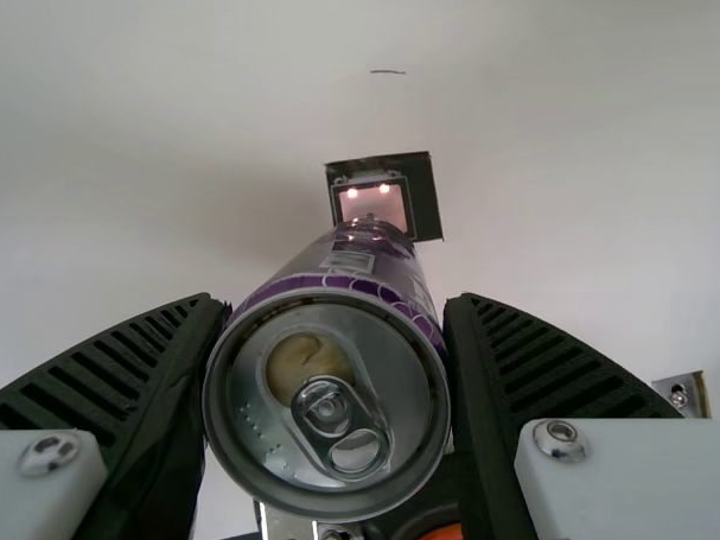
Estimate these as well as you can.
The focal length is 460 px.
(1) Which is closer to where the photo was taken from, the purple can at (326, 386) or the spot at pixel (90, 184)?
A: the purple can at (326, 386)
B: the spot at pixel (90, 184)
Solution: A
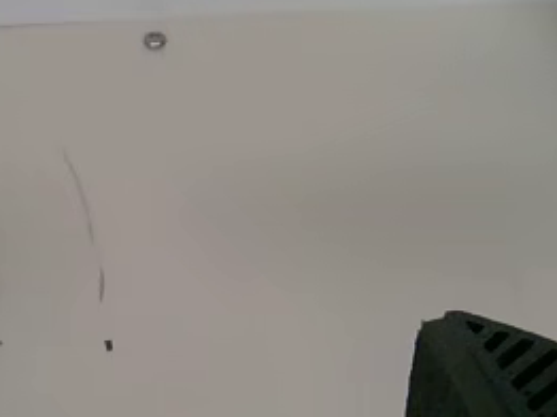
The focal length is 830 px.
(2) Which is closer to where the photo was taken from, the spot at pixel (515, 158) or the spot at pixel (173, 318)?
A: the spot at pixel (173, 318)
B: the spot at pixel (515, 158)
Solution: A
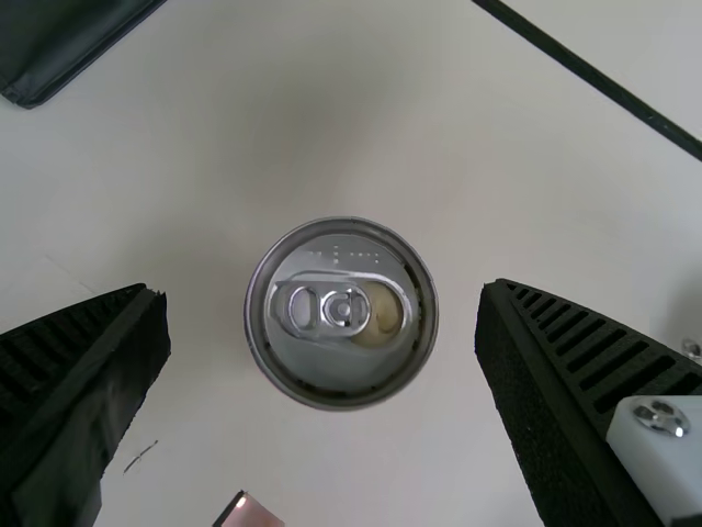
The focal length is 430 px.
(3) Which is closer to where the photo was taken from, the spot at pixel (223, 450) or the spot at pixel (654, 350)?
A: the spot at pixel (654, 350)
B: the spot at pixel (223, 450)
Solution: A
